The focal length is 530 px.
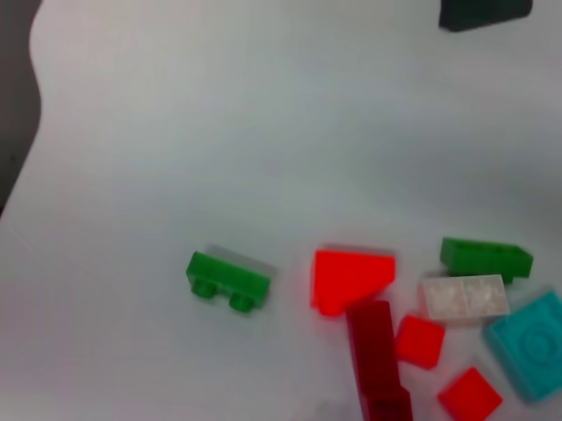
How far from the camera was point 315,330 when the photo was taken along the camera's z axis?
0.692 feet

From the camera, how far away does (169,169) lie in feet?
0.76

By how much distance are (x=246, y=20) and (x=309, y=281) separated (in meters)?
0.14

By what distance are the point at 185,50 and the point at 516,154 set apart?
162 millimetres

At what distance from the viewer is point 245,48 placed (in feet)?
0.85

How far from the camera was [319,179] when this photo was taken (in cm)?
23.5

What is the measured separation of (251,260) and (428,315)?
7.4cm

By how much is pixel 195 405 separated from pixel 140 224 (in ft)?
0.25

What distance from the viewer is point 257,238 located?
22.3cm

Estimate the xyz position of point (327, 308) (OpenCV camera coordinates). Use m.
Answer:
(0.016, 0.037, 0.207)

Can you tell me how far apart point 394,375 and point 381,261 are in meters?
0.04

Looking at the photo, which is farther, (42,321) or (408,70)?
(408,70)

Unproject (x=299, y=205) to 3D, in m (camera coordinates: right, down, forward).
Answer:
(0.006, -0.004, 0.230)

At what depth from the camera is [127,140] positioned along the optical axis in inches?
9.29

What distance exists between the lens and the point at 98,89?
245mm

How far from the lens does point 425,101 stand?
254 millimetres

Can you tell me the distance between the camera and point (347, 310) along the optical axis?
0.21 meters

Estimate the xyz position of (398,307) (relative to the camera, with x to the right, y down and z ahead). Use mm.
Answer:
(45, 38, 217)

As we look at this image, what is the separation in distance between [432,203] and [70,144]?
160 millimetres

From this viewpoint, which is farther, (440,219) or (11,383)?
(440,219)

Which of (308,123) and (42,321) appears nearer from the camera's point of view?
(42,321)
